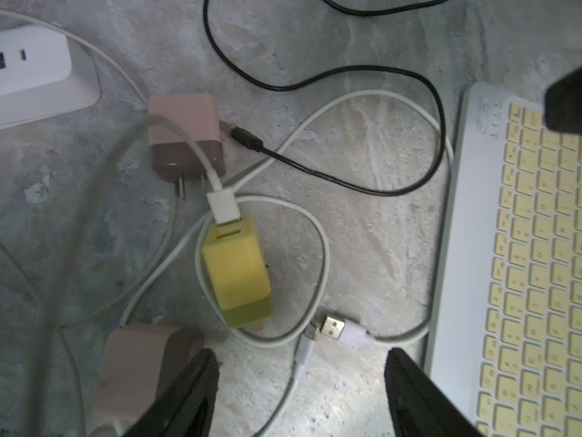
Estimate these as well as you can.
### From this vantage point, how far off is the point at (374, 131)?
18.7cm

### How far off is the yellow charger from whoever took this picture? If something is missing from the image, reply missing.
13.1cm

